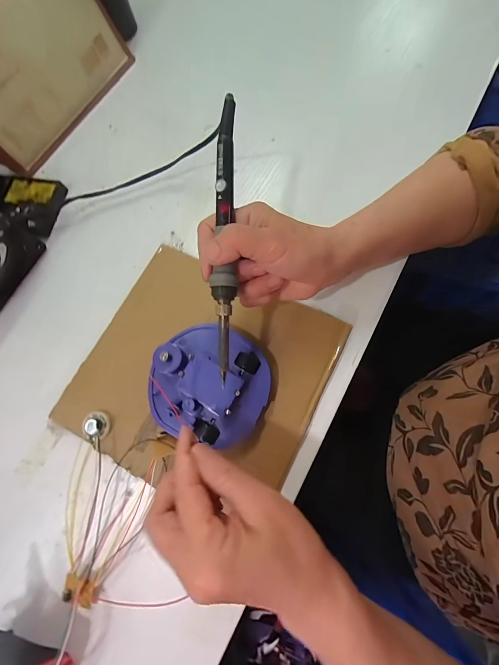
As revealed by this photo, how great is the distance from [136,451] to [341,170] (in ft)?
1.90

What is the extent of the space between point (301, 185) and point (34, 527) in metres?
0.67

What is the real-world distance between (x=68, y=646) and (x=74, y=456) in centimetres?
14.2

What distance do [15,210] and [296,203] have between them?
20.07 inches

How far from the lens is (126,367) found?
29.4 cm

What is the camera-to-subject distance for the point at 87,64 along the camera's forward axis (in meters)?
0.39

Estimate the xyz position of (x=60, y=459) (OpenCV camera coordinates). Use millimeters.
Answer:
(-183, 123, 280)

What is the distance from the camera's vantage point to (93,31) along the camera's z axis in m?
0.38

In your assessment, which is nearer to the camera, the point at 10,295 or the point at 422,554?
the point at 422,554

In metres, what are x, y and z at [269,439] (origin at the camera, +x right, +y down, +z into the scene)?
(0.018, 0.095, 0.257)

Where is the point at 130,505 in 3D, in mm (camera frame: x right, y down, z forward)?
(-107, 155, 259)

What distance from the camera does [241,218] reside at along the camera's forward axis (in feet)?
0.73

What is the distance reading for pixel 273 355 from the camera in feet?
0.92

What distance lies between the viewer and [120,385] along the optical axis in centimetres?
28.9

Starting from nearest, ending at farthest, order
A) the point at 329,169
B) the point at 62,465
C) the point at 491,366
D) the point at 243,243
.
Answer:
the point at 243,243
the point at 62,465
the point at 491,366
the point at 329,169

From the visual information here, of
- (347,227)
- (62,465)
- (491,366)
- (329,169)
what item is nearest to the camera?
(347,227)

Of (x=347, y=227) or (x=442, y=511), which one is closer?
(x=347, y=227)

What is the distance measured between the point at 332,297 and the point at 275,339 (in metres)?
0.08

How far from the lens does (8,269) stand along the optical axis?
1.085 ft

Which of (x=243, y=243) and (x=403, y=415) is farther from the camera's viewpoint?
(x=403, y=415)

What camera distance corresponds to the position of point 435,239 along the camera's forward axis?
274mm

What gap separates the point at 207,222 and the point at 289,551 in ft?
0.75

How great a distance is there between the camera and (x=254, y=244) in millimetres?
202
